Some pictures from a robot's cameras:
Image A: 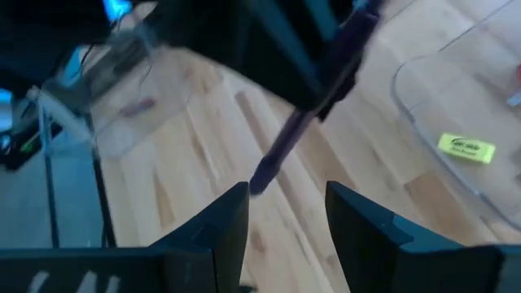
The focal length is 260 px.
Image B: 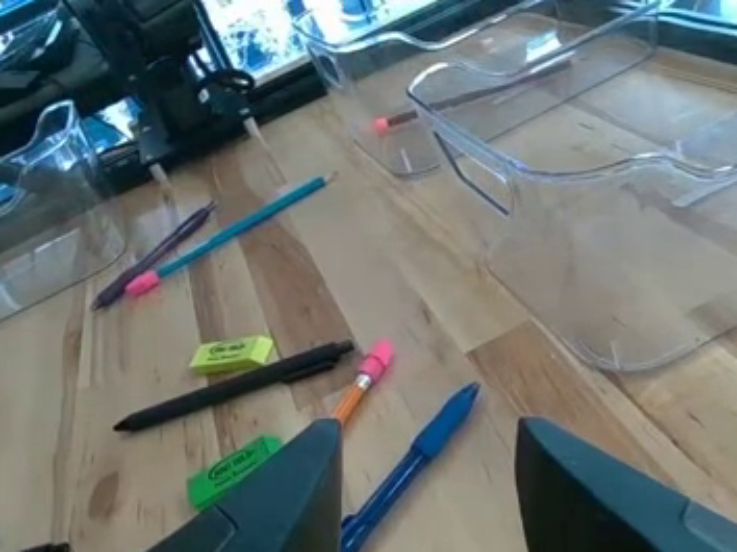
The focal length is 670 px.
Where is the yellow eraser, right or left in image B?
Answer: Left
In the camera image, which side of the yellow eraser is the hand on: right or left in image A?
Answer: Left
